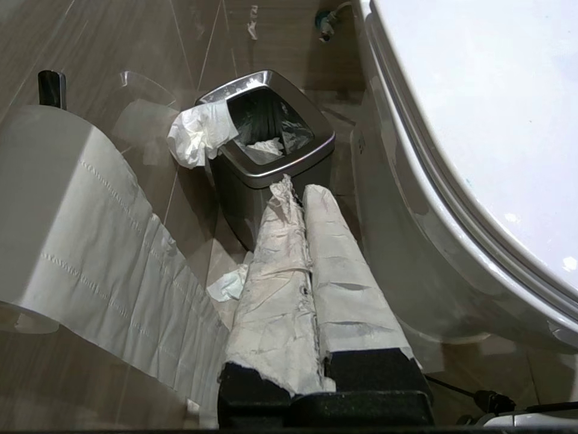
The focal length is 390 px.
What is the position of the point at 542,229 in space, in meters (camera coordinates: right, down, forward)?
(0.213, 0.011, 0.343)

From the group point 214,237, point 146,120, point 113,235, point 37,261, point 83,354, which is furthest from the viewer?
point 214,237

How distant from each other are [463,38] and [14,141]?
1.597 ft

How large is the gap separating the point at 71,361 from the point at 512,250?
1.304ft

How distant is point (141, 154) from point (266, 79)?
31.5cm

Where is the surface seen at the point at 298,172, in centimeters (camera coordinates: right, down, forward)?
(1.4, -6.8, 60.0)

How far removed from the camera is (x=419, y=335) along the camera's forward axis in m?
0.729

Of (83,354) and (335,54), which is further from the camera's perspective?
(335,54)

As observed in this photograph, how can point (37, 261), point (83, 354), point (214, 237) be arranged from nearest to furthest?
point (37, 261)
point (83, 354)
point (214, 237)

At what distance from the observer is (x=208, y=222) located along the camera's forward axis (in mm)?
819

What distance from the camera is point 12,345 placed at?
0.859ft

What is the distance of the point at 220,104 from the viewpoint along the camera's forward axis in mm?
611

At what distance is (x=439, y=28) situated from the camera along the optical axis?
49.3 centimetres

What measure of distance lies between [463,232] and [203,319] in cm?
26.9

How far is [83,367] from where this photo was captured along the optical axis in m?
0.355

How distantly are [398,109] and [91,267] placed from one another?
38.8cm

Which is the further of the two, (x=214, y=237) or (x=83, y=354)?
(x=214, y=237)

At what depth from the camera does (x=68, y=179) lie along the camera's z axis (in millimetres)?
182

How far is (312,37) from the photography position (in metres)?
0.989

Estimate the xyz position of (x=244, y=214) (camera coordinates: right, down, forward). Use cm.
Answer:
(-7.8, -0.3, 68.0)

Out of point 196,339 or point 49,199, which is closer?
point 49,199

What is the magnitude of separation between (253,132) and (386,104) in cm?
34.7

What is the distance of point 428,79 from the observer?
444 millimetres
